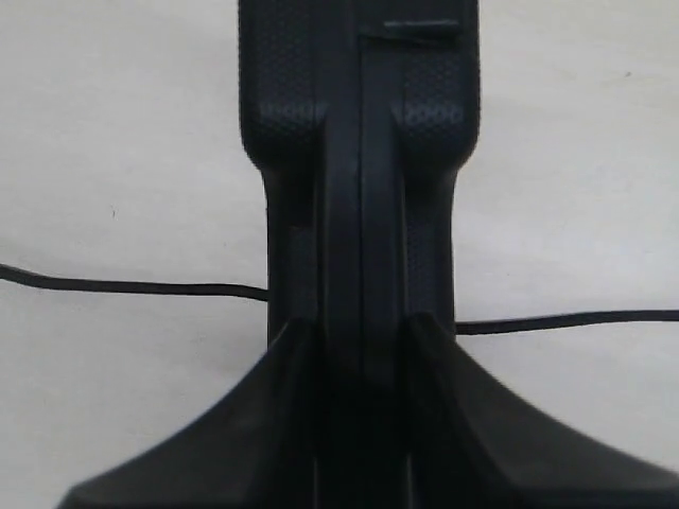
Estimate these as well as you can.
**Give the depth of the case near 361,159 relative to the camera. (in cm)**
11.2 centimeters

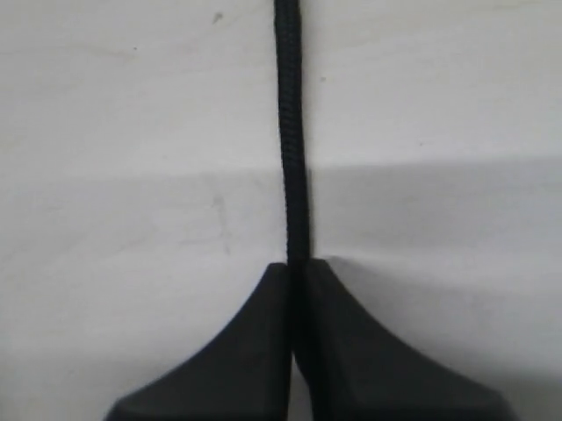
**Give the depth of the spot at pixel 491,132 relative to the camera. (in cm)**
11.5 centimeters

